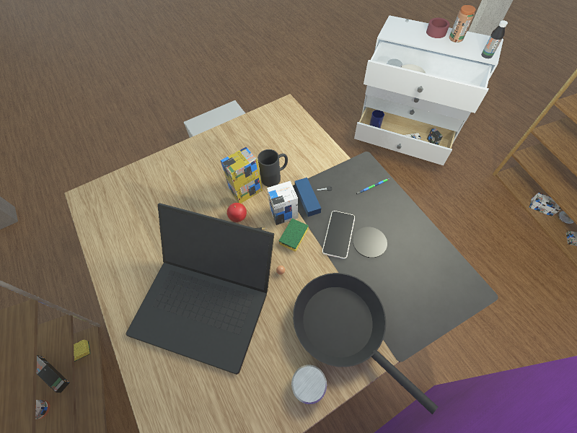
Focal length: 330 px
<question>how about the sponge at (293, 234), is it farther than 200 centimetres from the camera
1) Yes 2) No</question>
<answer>2</answer>
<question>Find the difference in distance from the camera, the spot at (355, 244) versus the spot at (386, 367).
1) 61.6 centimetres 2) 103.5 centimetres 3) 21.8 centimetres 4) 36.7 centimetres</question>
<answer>3</answer>
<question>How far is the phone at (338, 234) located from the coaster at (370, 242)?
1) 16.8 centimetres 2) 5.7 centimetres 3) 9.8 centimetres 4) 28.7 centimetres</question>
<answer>3</answer>
